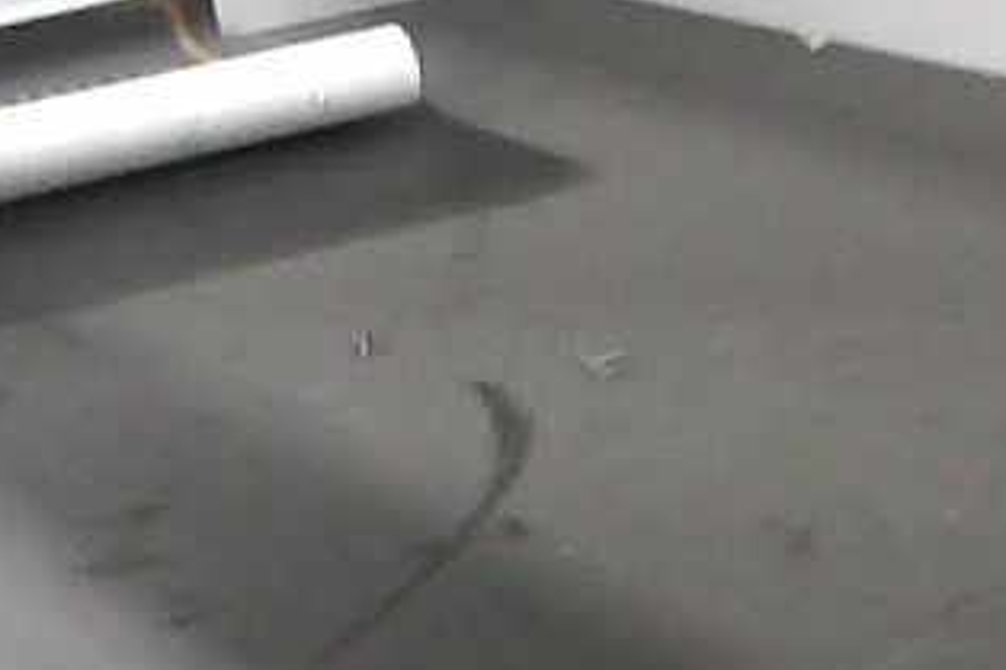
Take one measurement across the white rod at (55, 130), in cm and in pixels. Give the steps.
Real size: about 3.6 cm
Endpoints: (48, 97), (68, 185)
Size in pixels = sqrt((68 - 48)^2 + (185 - 97)^2) = 90 px
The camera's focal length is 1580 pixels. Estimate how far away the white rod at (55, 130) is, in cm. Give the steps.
Distance from the camera = focal length * real size / size in pixels = 1580 * 3.6 / 90 = 63.2 cm
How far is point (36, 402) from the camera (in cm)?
50.8
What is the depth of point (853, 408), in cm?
50.0
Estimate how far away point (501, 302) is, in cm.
57.7
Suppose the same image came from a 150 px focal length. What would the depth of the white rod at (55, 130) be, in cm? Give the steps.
Distance from the camera = focal length * real size / size in pixels = 150 * 3.6 / 90 = 6.0 cm
